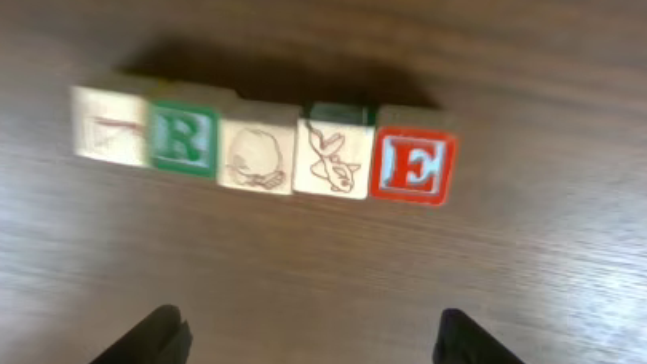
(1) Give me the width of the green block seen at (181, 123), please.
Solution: 2.9 cm
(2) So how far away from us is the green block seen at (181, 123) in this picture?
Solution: 20.8 cm
